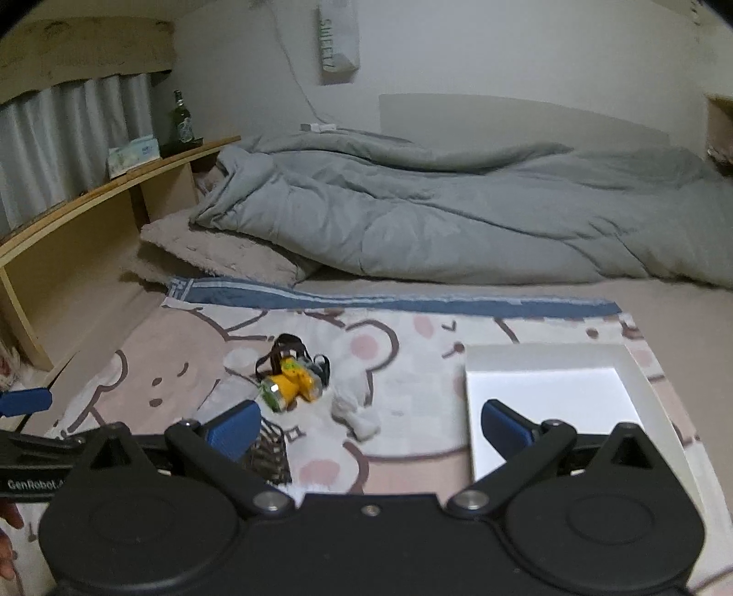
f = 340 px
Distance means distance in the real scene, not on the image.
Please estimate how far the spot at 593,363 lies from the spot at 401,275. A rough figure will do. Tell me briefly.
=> Somewhere around 0.43 m.
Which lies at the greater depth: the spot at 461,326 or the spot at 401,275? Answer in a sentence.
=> The spot at 401,275 is further.
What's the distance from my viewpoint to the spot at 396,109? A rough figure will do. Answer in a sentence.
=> It's roughly 1.01 m from the lens.
